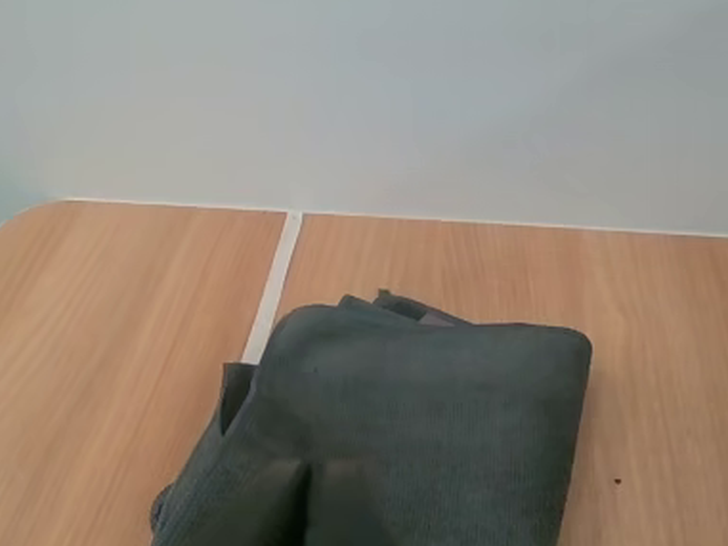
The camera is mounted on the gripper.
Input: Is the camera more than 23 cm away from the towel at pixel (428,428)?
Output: yes
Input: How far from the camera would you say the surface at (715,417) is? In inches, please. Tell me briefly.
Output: Relative to the camera, the surface at (715,417) sits at a depth of 15.5 in.
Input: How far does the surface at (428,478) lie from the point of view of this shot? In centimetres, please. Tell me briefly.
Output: The surface at (428,478) is at a depth of 34.5 cm.
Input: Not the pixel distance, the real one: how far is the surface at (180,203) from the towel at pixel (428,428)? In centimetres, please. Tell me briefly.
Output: Straight-line distance, the surface at (180,203) to the towel at pixel (428,428): 28.0 cm.
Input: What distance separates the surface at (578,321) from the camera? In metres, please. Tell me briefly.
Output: The camera sees the surface at (578,321) at a depth of 0.449 m.
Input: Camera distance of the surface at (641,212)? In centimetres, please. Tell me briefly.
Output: The surface at (641,212) appears at a camera distance of 49.3 cm.
